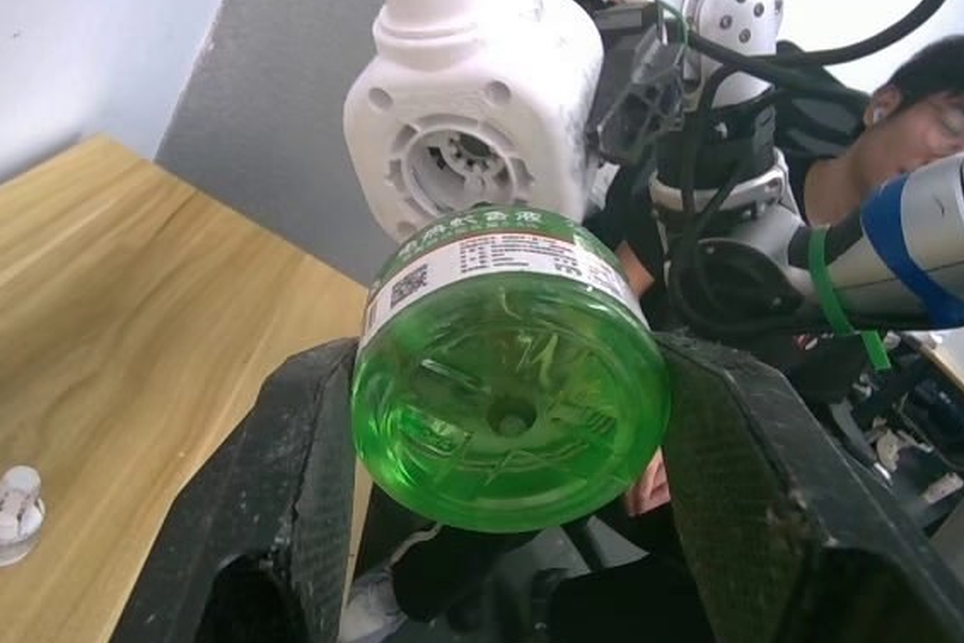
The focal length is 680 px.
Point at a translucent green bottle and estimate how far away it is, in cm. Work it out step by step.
Position in the image: (512, 393)
Edge pixels: (510, 208), (510, 531)
Size in pixels = 531 - 208 = 323 px
Actual size ≈ 4.8 cm
Distance = focal length * actual size / size in pixels = 680 * 4.8 / 323 = 10.1 cm
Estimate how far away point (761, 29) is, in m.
0.29
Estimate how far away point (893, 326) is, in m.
0.30
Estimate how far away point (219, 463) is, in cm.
6.8
